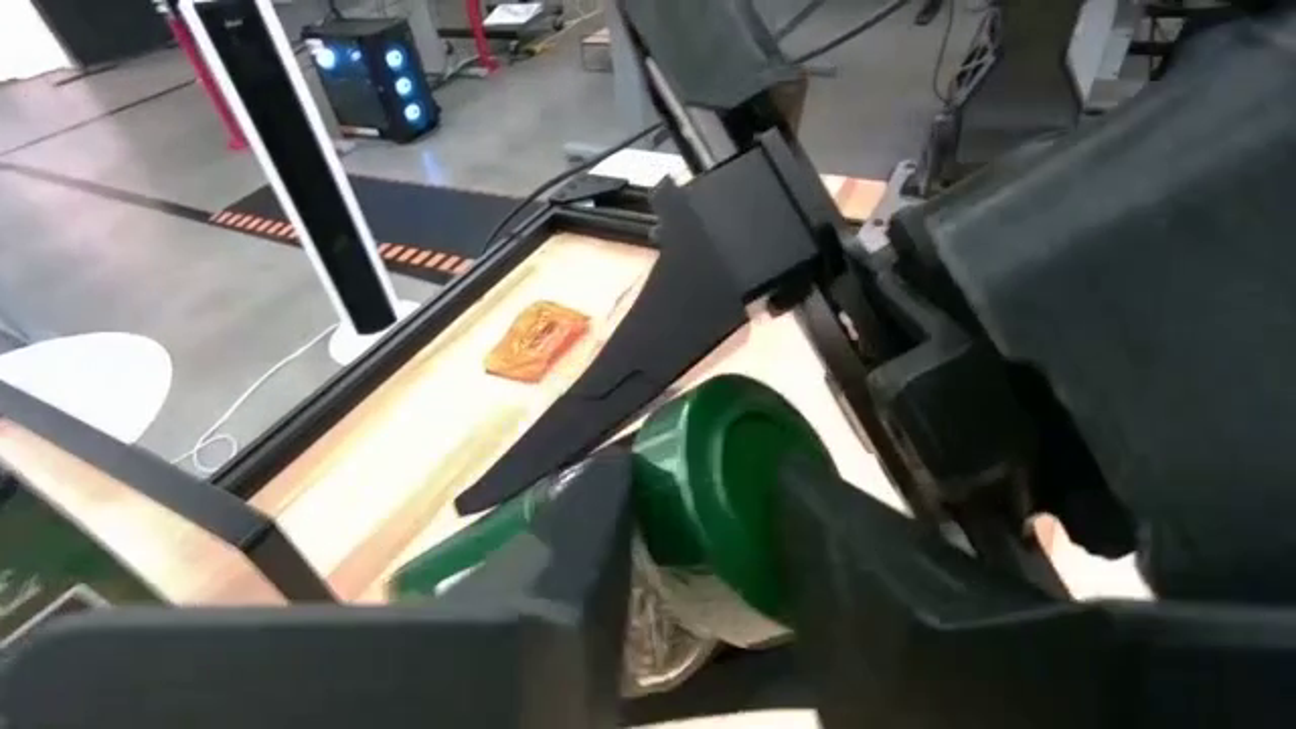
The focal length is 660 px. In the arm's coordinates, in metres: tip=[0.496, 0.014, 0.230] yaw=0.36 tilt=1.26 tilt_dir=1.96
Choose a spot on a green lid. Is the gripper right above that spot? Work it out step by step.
Green lid: pixel (713, 487)
Going straight down, the gripper lands at: (712, 484)
Gap right in the image ≈ 0.000 m
Gap up in the image ≈ -0.013 m
Image right, in the arm's axes = (cos(yaw), sin(yaw)) = (cos(0.36), sin(0.36)) = (0.936, 0.352)
Image up, in the arm's axes = (-sin(yaw), cos(yaw)) = (-0.352, 0.936)
Move = gap right × image right + gap up × image up = 0.000 × (0.936, 0.352) + (-0.013) × (-0.352, 0.936) = (0.005, -0.012) m
Target = tip + move = (0.496, 0.014) + (0.005, -0.012) = (0.501, 0.002) m
Length of the move = √(0.005² + (-0.012)²) = 0.013 m
Lined up (within 0.02 m)? 0.013 < 0.02, so yes
